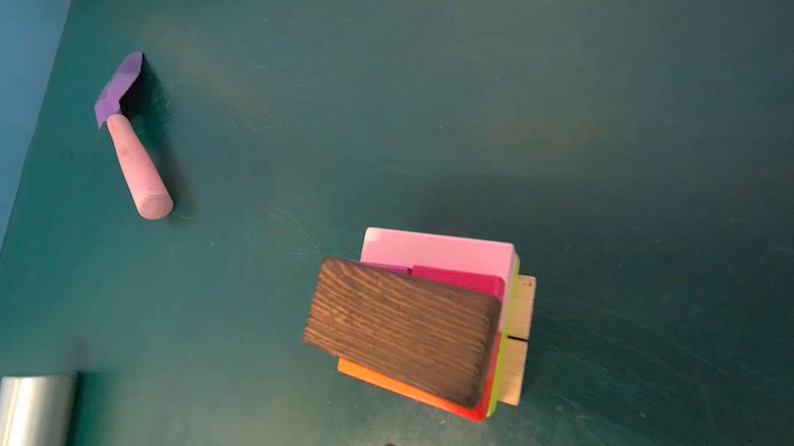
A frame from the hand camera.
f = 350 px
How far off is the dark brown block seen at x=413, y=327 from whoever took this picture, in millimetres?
around 104 millimetres
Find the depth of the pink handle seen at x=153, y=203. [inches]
around 10.7 inches
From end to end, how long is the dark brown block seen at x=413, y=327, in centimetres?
around 5.9 centimetres
